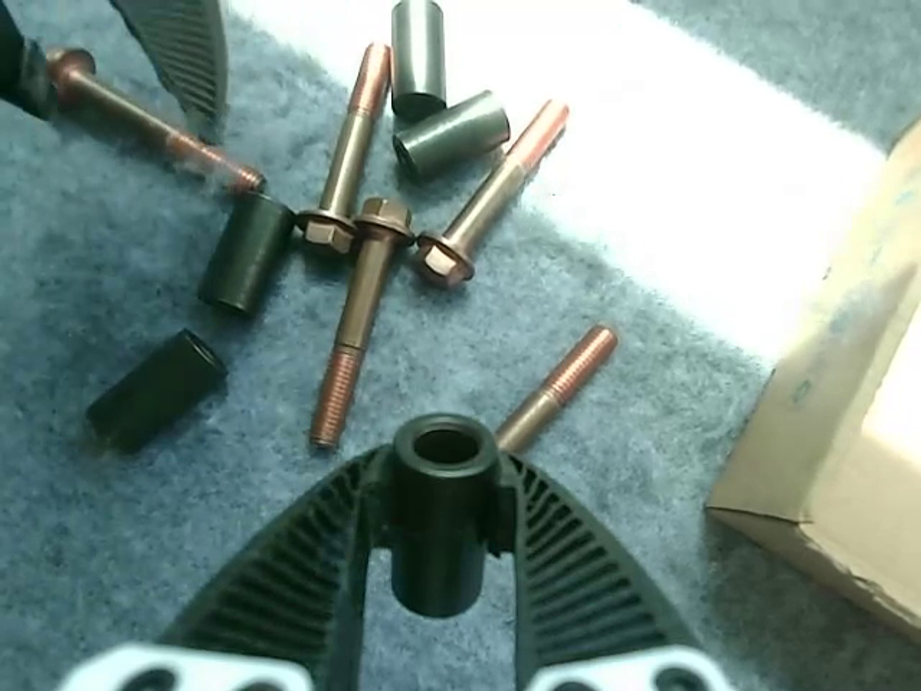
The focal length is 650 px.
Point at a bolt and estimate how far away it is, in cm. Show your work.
Pixel: (382, 223)
Opposite edges: (341, 435), (390, 200)
Size in pixels = sqrt((390 - 341)^2 + (435 - 200)^2) = 240 px
True size ≈ 7.0 cm
Depth = focal length * true size / size in pixels = 650 * 7.0 / 240 = 19.0 cm
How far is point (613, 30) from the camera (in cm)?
22.5
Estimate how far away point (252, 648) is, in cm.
7.7
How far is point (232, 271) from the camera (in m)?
0.18
